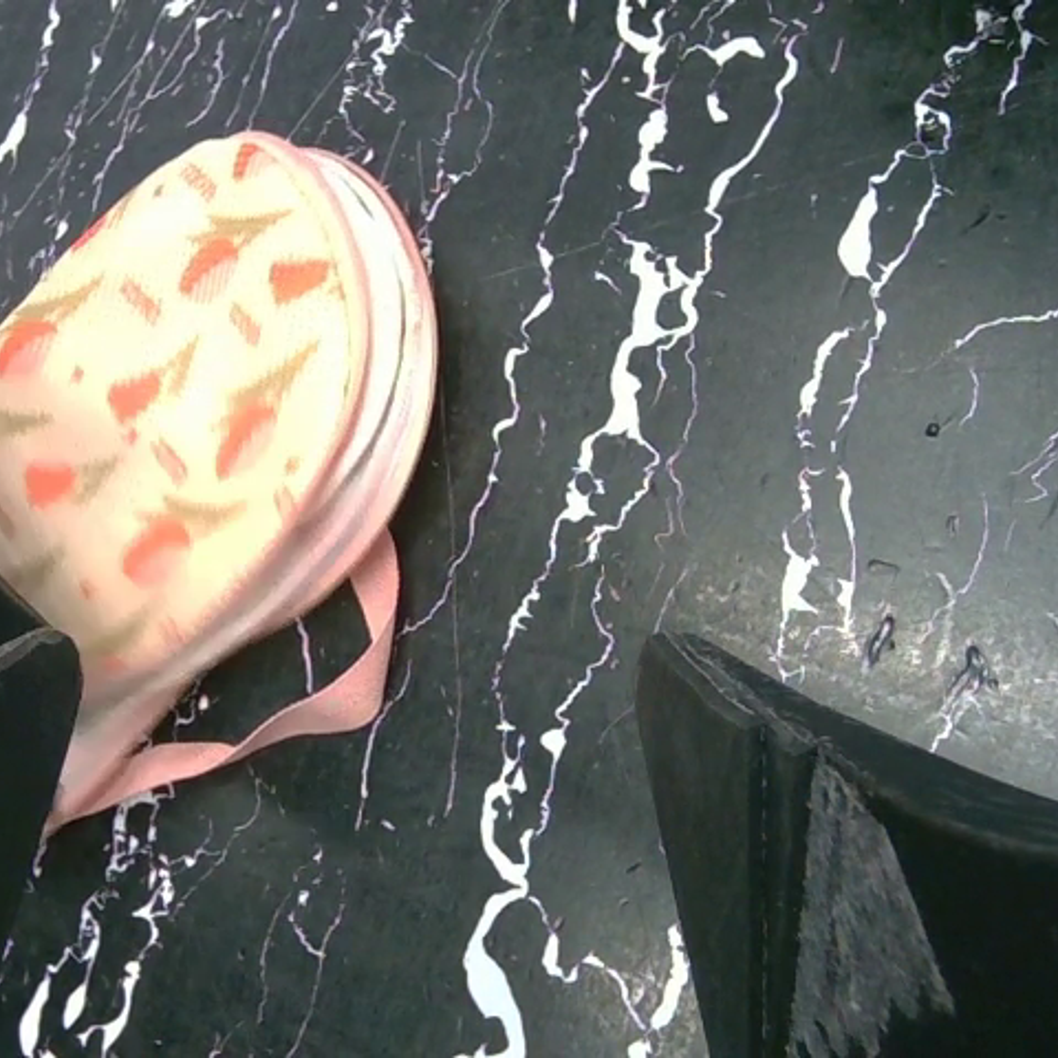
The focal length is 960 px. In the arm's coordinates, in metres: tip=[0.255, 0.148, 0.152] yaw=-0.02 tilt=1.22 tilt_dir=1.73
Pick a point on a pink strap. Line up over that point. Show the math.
Pink strap: pixel (338, 710)
Going straight down, the gripper lands at: (586, 726)
Offset right in the image ≈ -0.077 m
Offset up in the image ≈ 0.008 m
Image right, in the arm's axes = (cos(yaw), sin(yaw)) = (cos(-0.02), sin(-0.02)) = (1.000, -0.020)
Image up, in the arm's axes = (-sin(yaw), cos(yaw)) = (0.020, 1.000)
Move = offset right * image right + offset up * image up = -0.077 * (1.000, -0.020) + 0.008 * (0.020, 1.000) = (-0.077, 0.010) m
Goal = tip + move = (0.255, 0.148) + (-0.077, 0.010) = (0.178, 0.158) m
Distance to move = sqrt((-0.077)^2 + 0.010^2) = 0.078 m
Already lined up (within 0.02 m)? 0.078 >= 0.02, so no
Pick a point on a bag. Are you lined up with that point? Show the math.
Bag: pixel (162, 446)
Going straight down, the gripper lands at: (586, 726)
Offset right in the image ≈ -0.131 m
Offset up in the image ≈ 0.097 m
Image right, in the arm's axes = (cos(yaw), sin(yaw)) = (cos(-0.02), sin(-0.02)) = (1.000, -0.020)
Image up, in the arm's axes = (-sin(yaw), cos(yaw)) = (0.020, 1.000)
Move = offset right * image right + offset up * image up = -0.131 * (1.000, -0.020) + 0.097 * (0.020, 1.000) = (-0.129, 0.100) m
Goal = tip + move = (0.255, 0.148) + (-0.129, 0.100) = (0.126, 0.248) m
Distance to move = sqrt((-0.129)^2 + 0.100^2) = 0.163 m
Lined up (within 0.02 m)? 0.163 >= 0.02, so no
